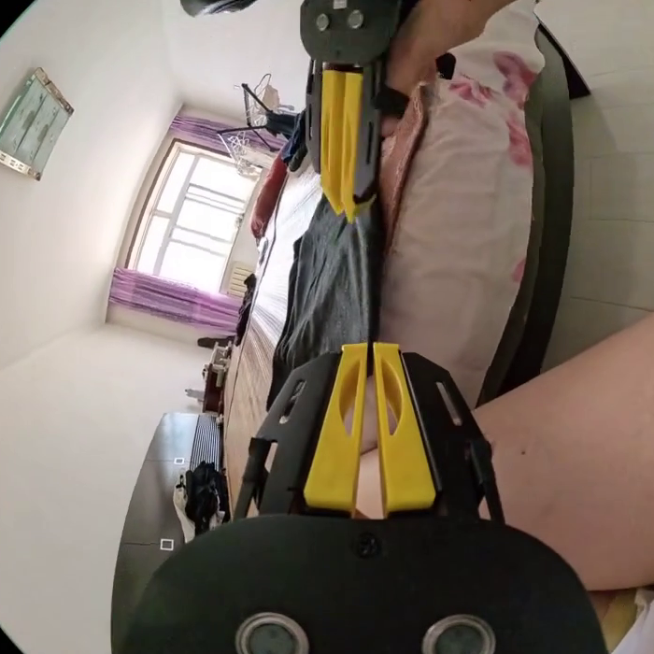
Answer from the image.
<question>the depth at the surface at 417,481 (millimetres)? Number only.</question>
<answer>61</answer>
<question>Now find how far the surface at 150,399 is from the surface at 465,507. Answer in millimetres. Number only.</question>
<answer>3735</answer>
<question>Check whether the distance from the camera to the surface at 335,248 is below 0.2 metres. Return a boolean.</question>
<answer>False</answer>
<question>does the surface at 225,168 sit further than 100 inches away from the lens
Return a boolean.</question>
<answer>True</answer>
